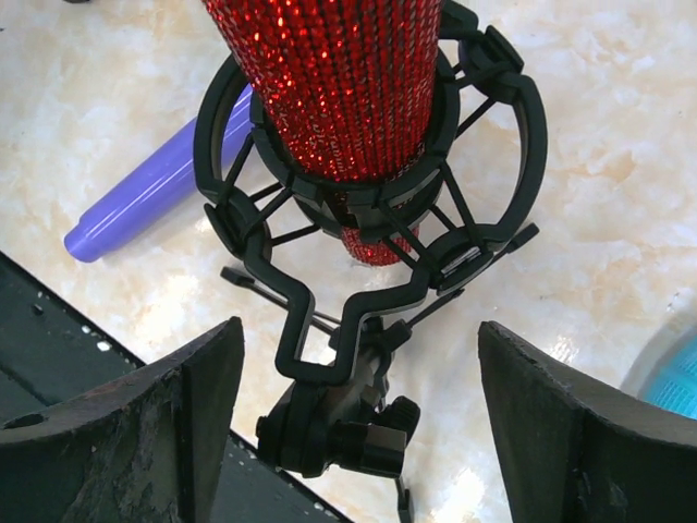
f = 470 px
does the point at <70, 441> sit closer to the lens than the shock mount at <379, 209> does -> yep
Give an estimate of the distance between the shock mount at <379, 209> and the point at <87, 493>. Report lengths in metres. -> I'd say 0.09 m.
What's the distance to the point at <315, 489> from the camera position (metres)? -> Approximately 0.31 m.
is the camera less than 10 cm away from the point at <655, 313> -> nope
